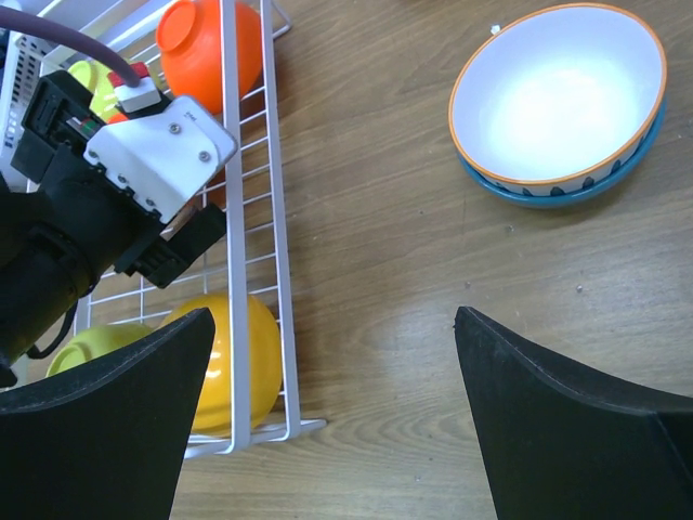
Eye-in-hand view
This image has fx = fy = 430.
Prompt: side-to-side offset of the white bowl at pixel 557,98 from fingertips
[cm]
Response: Right by 13 centimeters

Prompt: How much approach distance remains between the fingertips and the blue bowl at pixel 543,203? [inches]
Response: 4 inches

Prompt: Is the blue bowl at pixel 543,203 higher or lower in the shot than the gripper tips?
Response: Higher

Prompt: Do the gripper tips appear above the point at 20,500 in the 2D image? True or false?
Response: True

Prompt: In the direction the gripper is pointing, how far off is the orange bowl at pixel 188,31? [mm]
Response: 292 millimeters

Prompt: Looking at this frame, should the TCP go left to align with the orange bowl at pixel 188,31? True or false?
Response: True

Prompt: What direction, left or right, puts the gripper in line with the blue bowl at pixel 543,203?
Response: Right

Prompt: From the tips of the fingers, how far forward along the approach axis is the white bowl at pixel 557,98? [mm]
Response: 148 millimeters

